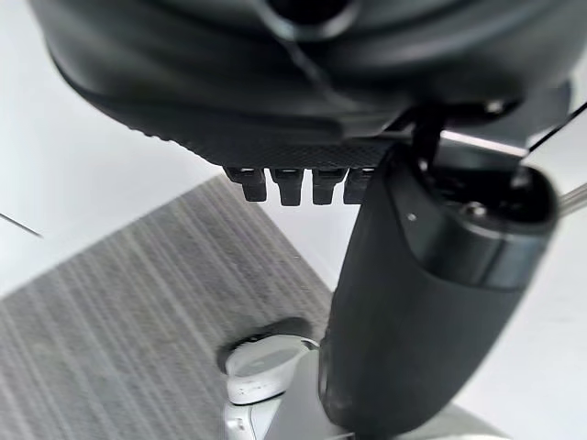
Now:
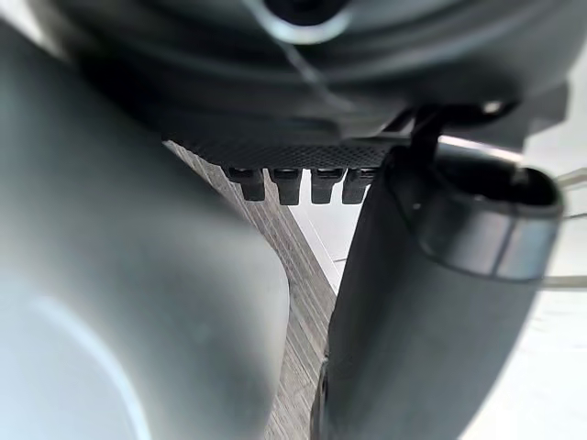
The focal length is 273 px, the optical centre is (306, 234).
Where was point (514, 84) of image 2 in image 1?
on the gripper
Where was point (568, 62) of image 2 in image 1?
on the gripper
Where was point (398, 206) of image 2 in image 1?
on the gripper
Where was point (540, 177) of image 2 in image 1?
on the gripper
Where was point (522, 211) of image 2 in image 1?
on the gripper
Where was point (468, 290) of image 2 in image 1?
moved
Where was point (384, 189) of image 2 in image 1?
on the gripper
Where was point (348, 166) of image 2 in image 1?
on the gripper
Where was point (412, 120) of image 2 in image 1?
on the gripper
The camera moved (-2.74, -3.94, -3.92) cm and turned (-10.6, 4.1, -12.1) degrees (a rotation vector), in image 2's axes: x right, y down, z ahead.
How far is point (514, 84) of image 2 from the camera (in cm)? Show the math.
In image 1: it moves with the camera, so can't triangulate
Depth by eye ≈ 4.6 cm
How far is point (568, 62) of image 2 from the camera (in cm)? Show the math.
In image 1: it moves with the camera, so can't triangulate
Depth by eye ≈ 4.3 cm
